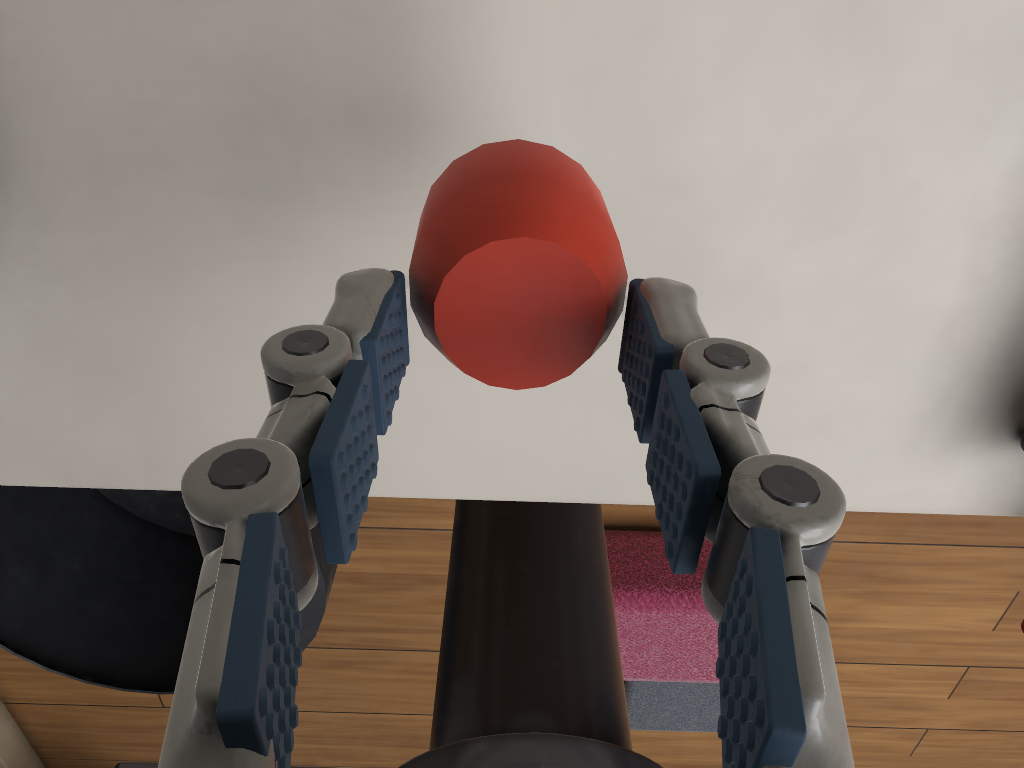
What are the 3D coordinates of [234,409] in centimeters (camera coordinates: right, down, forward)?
(-11.4, 1.0, 29.4)

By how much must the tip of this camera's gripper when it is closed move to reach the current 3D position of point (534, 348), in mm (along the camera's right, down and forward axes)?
(4, -3, 4)

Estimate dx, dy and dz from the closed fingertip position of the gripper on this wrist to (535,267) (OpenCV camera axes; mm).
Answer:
(4, -18, -6)

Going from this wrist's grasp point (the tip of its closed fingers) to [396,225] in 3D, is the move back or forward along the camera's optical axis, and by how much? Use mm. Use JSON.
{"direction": "forward", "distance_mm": 108}

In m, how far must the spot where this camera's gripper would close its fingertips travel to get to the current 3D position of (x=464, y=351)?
0.011

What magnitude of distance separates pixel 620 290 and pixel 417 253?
0.137 ft

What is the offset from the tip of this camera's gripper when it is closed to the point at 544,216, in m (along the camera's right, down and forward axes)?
(0.006, -0.028, -0.006)

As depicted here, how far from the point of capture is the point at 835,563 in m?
1.555

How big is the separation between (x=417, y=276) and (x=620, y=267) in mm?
41

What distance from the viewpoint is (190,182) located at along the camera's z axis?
0.787 ft

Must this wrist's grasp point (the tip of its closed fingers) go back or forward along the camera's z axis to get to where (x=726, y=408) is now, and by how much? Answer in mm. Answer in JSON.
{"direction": "back", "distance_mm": 27}

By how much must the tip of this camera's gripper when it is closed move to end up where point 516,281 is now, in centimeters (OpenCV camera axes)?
(0.0, -1.6, -0.4)

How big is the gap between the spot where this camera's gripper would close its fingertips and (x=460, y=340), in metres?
0.012

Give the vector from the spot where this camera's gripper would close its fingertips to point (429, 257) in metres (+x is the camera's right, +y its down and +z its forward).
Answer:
(-0.017, -0.021, 0.000)

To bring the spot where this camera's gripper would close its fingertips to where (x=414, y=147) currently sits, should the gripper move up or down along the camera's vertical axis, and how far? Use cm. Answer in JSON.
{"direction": "up", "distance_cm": 7.3}

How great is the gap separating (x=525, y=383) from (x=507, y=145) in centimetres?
5.4

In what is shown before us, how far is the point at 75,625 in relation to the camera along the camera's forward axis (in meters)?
1.256

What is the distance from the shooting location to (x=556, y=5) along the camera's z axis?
209 millimetres

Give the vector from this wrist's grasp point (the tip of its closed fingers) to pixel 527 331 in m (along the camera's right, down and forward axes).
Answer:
(0.003, -0.007, 0.002)

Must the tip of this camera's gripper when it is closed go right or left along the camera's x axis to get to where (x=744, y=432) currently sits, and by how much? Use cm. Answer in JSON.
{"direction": "right", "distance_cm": 3.5}
